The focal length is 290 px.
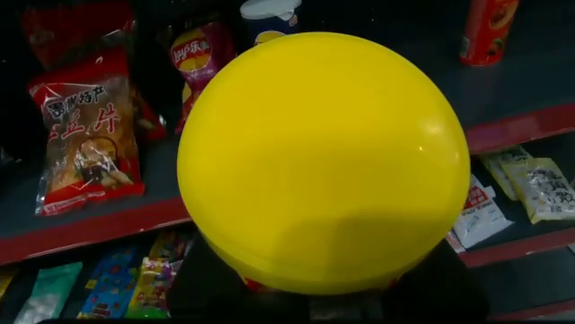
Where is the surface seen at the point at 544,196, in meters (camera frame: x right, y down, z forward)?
(0.649, 0.071, 0.737)

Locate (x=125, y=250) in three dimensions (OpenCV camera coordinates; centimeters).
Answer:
(-49.5, 25.0, 88.6)

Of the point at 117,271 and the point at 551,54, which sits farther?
the point at 117,271

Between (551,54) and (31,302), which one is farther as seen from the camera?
(31,302)

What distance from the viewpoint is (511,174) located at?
0.797 meters

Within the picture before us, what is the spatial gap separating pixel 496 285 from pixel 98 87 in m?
1.286

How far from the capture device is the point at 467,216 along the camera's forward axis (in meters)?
0.726

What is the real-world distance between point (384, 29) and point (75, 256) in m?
1.096

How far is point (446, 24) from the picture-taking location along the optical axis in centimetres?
60.8

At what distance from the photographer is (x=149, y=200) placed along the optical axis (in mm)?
438

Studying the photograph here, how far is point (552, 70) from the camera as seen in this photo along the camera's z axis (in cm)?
46.4

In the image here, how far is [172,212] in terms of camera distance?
0.434 metres

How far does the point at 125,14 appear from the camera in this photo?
53.0 cm

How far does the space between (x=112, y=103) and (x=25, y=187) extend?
0.855ft

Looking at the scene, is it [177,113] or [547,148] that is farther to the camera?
[547,148]

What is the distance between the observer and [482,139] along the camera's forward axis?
1.349 ft

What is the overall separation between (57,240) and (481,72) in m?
0.744
